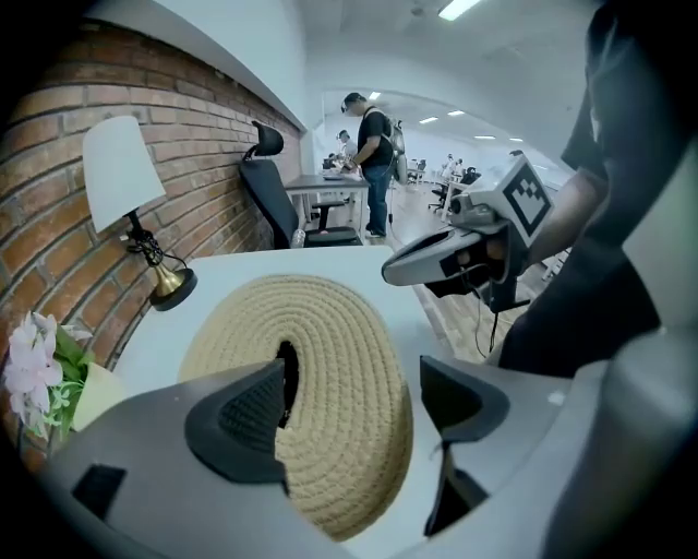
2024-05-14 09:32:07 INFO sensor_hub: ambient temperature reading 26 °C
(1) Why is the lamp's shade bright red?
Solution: It's white, not red.
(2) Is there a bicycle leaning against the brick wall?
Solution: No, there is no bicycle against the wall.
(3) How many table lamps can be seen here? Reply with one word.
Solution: One
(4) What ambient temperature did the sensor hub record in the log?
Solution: The sensor hub recorded an ambient temperature of 26 °C.
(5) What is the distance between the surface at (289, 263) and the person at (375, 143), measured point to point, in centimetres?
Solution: 184
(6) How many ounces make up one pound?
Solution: There are 16 ounces in one pound.
